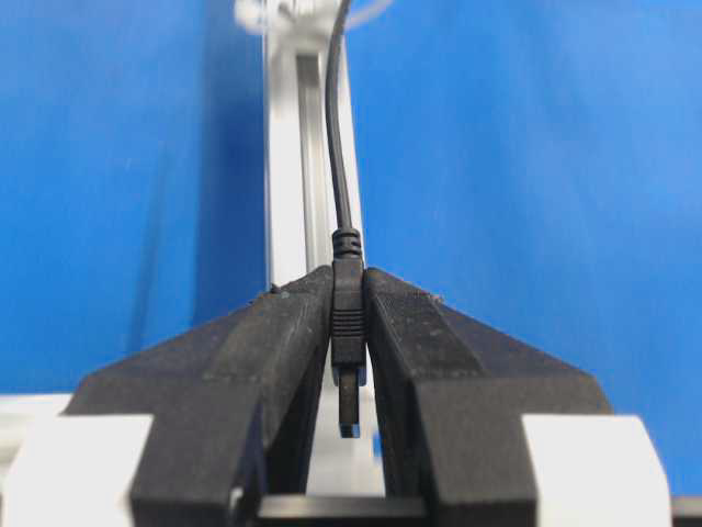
The camera is separated from the spot at (x=598, y=29) by 34.1 cm.
Of the spot at (x=229, y=424) and the spot at (x=607, y=147), nearest the camera position is the spot at (x=229, y=424).
The estimated depth of the spot at (x=106, y=75) from the camera is 27.3 cm.
The spot at (x=440, y=174) has a depth from the camera of 27.8 cm.
